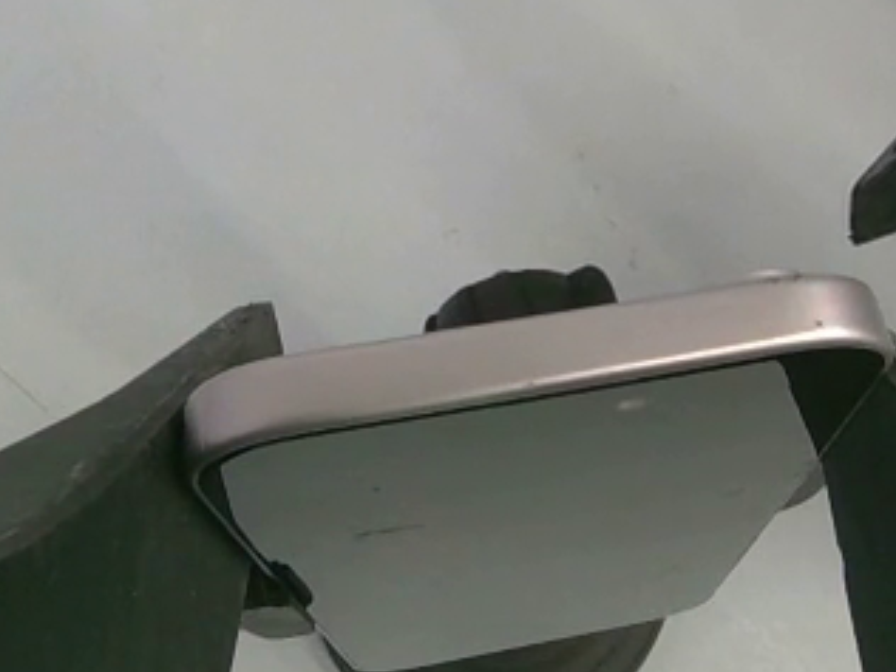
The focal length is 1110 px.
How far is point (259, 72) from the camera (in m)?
0.413
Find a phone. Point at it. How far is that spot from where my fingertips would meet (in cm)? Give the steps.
Where the fingertips would meet: at (551, 308), depth ≈ 14.9 cm
Phone: at (551, 477), depth ≈ 12.6 cm
Forward = object depth - fingertip depth = 12.6 - 14.9 = -2.3 cm
Right of the fingertips ≈ 0.0 cm
Down from the fingertips ≈ 1.6 cm
Distance = sqrt(forward^2 + right^2 + down^2) = sqrt((-2.3)^2 + 0.0^2 + 1.6^2) = 2.8 cm
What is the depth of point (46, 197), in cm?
37.9
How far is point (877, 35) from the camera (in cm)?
46.4
